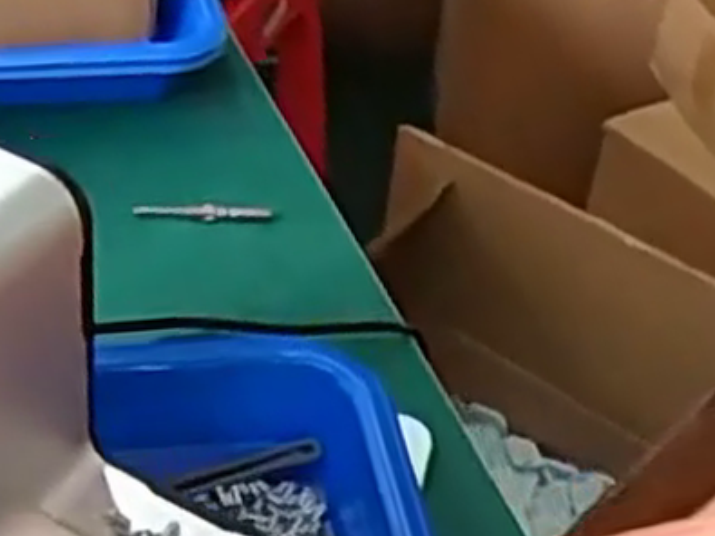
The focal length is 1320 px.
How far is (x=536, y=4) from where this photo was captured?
1.62m

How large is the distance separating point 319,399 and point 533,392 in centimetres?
74.0

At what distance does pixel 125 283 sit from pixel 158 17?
0.402ft

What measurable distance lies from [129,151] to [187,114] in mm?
43

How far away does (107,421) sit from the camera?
0.37 meters

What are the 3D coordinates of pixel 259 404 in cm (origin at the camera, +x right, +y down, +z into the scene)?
(-2.8, 3.9, 37.9)

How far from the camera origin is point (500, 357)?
108.9 cm

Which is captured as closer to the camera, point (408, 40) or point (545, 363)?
point (545, 363)

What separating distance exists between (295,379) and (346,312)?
0.12 metres

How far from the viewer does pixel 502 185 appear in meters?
1.04

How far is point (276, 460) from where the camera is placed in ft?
1.23

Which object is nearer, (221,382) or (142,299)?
(221,382)

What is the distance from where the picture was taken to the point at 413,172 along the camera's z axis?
1081mm

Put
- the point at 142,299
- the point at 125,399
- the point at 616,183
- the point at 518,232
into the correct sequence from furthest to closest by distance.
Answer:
the point at 616,183 → the point at 518,232 → the point at 142,299 → the point at 125,399

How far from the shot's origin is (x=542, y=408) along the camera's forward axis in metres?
1.11

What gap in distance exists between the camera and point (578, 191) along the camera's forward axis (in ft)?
6.53

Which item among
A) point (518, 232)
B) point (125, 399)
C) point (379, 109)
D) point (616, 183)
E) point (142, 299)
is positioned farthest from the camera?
point (379, 109)

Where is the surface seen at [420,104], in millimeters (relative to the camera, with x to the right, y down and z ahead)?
(92, -240, 1954)

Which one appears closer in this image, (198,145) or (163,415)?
(163,415)

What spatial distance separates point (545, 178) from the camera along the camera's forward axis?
196.3 centimetres

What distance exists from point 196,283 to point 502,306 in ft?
2.00

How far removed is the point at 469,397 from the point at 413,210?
0.19 metres

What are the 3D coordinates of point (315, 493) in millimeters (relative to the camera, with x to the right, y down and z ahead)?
(-12, 63, 370)
